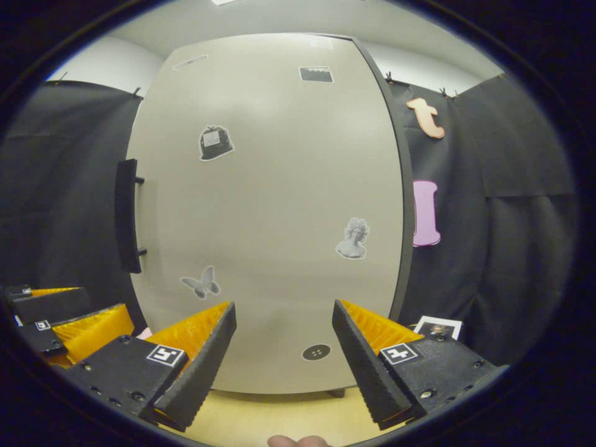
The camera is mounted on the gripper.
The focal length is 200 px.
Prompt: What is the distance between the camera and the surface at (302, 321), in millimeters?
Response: 204

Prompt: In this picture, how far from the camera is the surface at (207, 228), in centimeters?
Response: 18.8

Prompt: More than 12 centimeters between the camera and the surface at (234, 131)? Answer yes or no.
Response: Yes

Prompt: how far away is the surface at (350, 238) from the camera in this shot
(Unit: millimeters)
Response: 201

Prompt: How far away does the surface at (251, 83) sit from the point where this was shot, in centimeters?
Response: 18.1

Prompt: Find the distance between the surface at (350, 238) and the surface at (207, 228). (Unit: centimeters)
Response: 14.8

